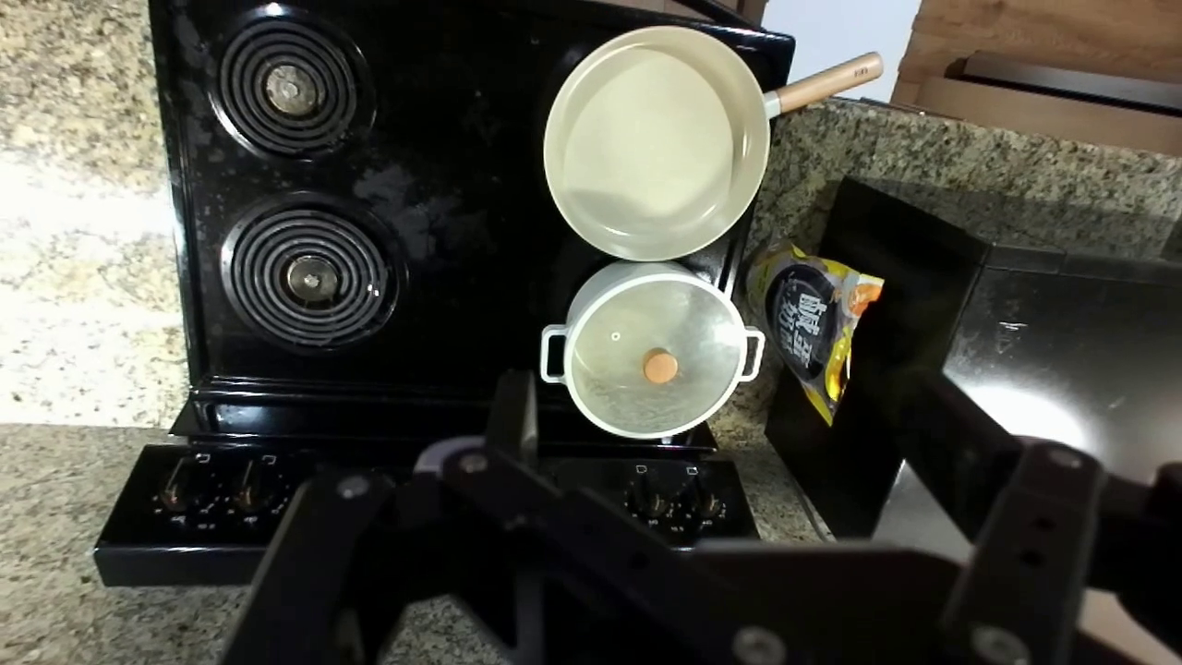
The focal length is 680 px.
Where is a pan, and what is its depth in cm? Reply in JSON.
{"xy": [657, 139], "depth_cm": 86.4}
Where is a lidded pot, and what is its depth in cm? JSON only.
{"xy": [638, 387], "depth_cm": 91.7}
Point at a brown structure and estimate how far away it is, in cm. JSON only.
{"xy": [1062, 114], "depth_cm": 140.7}
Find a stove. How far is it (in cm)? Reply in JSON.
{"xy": [463, 184], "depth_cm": 87.1}
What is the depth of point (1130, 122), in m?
1.330
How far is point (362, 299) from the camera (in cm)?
90.7
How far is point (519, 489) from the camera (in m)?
0.108
